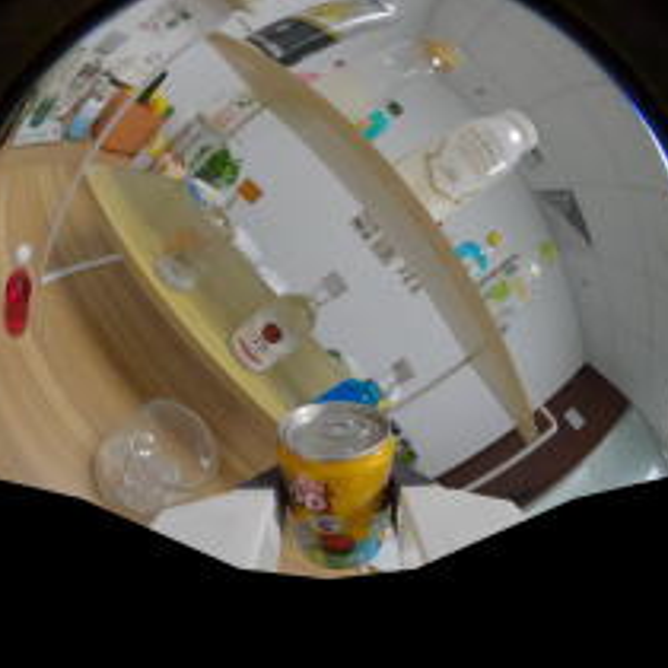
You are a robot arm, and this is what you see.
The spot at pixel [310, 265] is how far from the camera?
196.2 cm
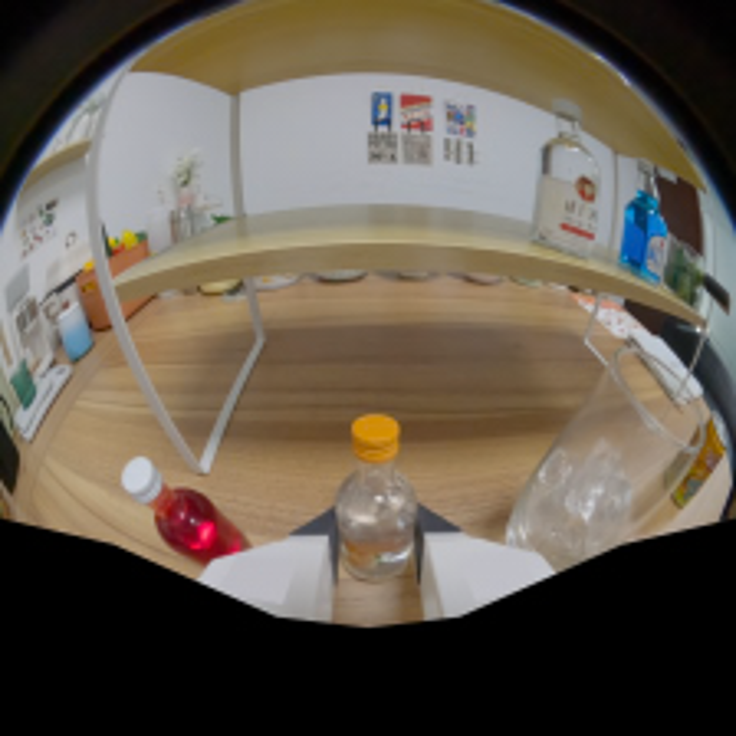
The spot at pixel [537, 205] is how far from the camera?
11.3 cm
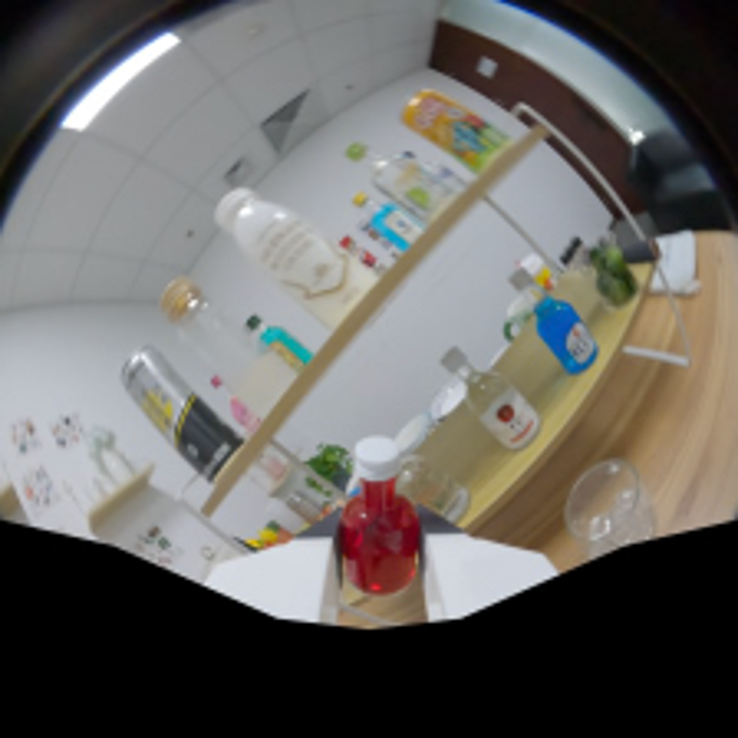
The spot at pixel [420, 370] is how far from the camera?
202.9 cm
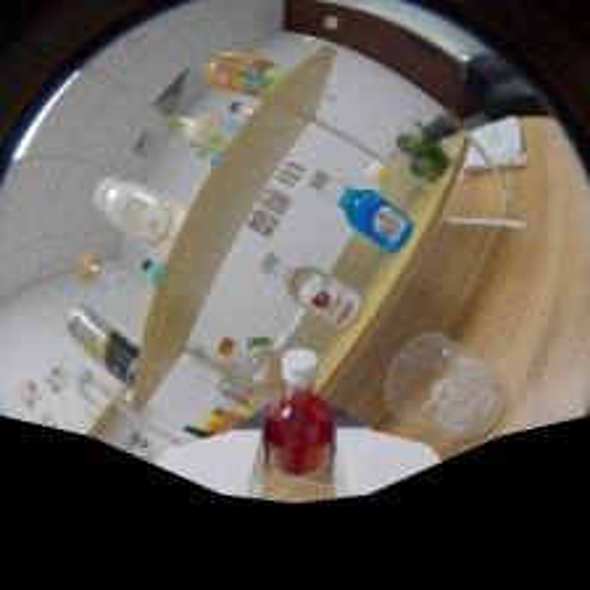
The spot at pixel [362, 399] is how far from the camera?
37.0 cm
